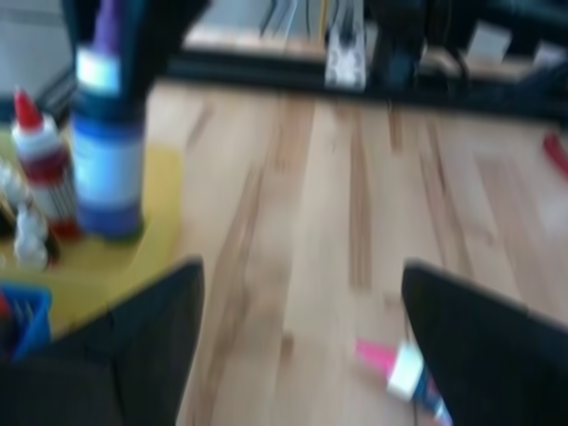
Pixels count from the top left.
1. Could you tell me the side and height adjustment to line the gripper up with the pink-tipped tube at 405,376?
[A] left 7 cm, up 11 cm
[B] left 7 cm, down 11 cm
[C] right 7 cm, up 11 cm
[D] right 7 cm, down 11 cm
D
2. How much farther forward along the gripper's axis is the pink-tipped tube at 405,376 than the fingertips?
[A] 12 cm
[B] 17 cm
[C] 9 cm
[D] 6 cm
C
